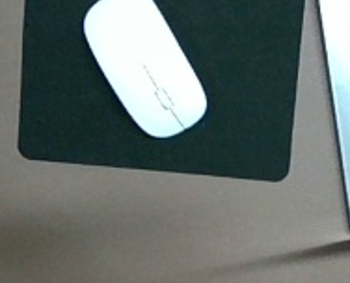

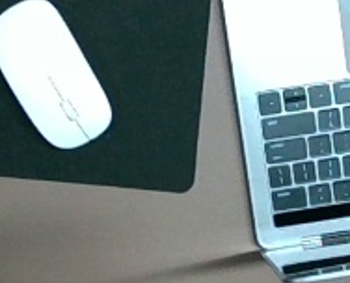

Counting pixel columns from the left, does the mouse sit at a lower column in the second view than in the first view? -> Yes.
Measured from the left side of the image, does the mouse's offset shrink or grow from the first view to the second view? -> Shrink.
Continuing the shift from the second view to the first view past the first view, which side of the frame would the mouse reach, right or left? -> Right.
